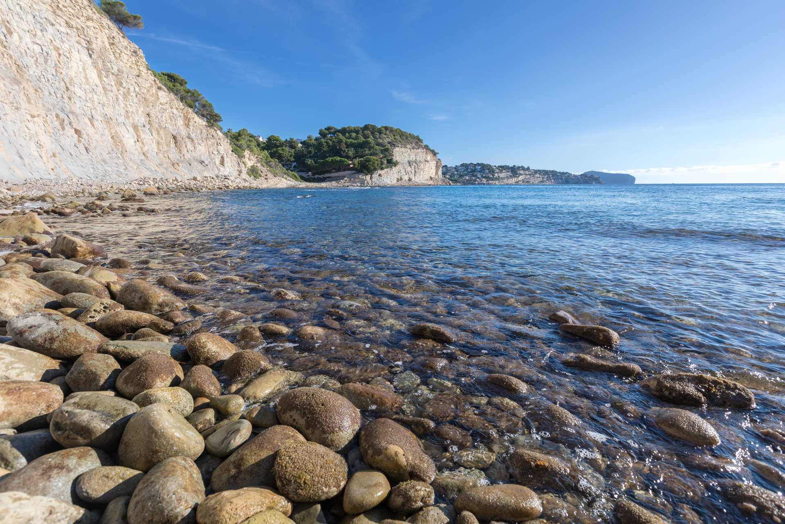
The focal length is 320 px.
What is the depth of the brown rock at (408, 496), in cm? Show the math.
Endpoints: (388, 497), (434, 497)
True size ≈ 35.8 cm
Size in the image = 434 - 388 = 46 px
Distance from the camera = focal length * true size / size in the image = 320 * 35.8 / 46 = 249.0 cm
